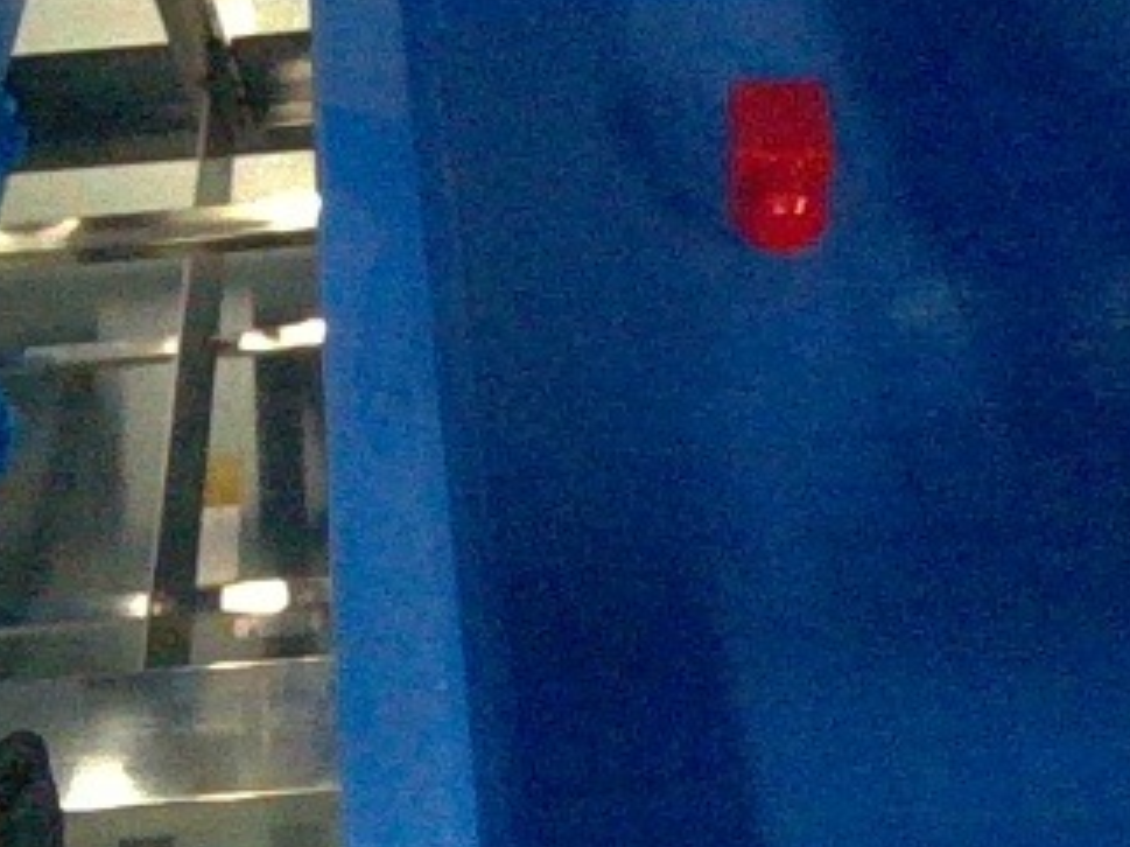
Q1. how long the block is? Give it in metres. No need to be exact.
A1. 0.06

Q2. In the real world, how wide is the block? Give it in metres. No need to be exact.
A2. 0.03

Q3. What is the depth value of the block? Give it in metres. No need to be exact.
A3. 0.45

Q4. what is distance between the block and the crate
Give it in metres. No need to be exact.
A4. 0.30

